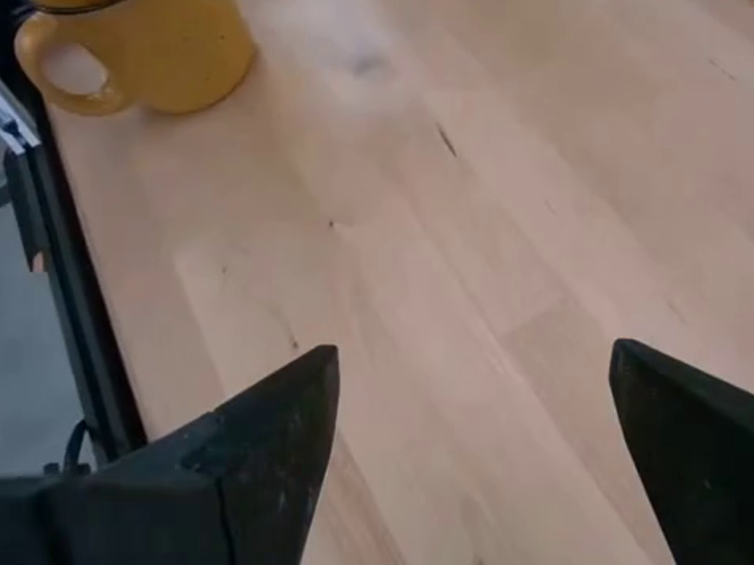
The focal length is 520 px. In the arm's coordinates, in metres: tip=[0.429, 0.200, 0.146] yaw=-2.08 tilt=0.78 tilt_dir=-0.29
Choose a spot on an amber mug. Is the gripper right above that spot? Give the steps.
Amber mug: at (142, 48)
Going straight down, the gripper lands at: (519, 441)
Gap right in the picture ≈ -0.206 m
Gap up in the picture ≈ 0.225 m
Picture right, in the arm's axes = (cos(yaw), sin(yaw)) = (cos(-2.08), sin(-2.08)) = (-0.487, -0.873)
Picture up, in the arm's axes = (-sin(yaw), cos(yaw)) = (0.873, -0.487)
Move = gap right × picture right + gap up × picture up = -0.206 × (-0.487, -0.873) + 0.225 × (0.873, -0.487) = (0.297, 0.070) m
Target = tip + move = (0.429, 0.200) + (0.297, 0.070) = (0.726, 0.270) m
Length of the move = √(0.297² + 0.070²) = 0.305 m
Lined up (within 0.02 m)? 0.305 ≥ 0.02, so no
